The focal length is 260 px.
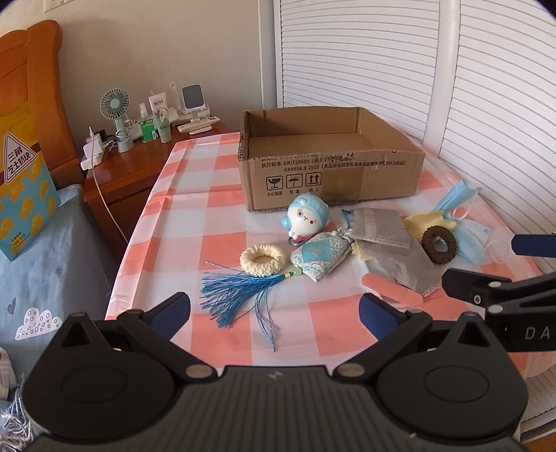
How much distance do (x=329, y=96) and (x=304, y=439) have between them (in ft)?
3.046

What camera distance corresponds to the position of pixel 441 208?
27.6 centimetres

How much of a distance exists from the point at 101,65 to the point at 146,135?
14.40 inches

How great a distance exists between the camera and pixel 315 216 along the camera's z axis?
0.281 metres

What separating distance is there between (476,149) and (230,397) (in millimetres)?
598

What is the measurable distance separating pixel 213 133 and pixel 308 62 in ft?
1.471

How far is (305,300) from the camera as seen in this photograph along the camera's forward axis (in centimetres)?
24.1

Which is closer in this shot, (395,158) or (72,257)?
(395,158)

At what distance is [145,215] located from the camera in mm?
358

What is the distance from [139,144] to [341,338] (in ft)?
2.665

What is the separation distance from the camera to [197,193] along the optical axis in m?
0.382

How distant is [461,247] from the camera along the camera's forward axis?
258 millimetres

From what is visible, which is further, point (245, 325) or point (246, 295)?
point (246, 295)

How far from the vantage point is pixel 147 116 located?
2.249 feet

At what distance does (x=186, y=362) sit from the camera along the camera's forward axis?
6.2 centimetres

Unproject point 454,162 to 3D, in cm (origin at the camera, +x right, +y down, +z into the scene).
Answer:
(40.7, -16.0, 46.6)

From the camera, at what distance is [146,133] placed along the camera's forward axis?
0.711 meters

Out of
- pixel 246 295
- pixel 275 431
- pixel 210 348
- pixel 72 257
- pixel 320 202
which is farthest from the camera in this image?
pixel 72 257

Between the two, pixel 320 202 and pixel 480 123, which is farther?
pixel 480 123

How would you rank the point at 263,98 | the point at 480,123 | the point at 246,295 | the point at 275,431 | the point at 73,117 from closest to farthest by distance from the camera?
1. the point at 275,431
2. the point at 246,295
3. the point at 480,123
4. the point at 73,117
5. the point at 263,98

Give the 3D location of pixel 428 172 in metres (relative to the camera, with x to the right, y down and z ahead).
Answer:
(0.284, -0.112, 0.407)

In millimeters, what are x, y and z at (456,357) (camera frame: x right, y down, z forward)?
(51, 35, 54)

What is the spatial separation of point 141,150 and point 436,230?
2.532 feet
